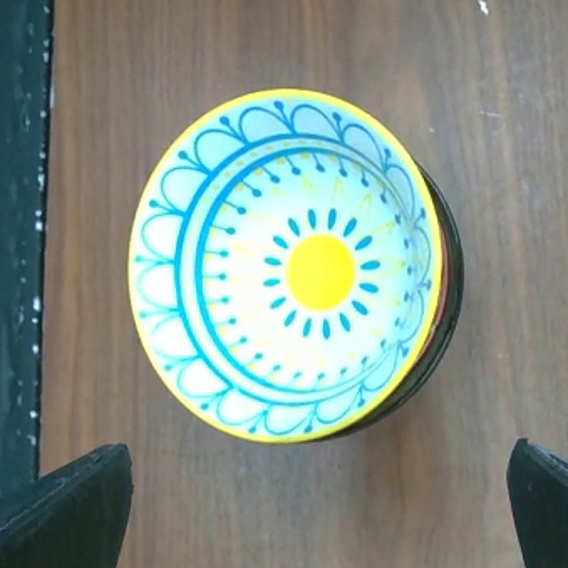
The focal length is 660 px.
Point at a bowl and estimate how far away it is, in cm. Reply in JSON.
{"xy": [285, 255], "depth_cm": 27.5}
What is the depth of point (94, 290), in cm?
34.3
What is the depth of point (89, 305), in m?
0.34
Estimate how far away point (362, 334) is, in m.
0.26
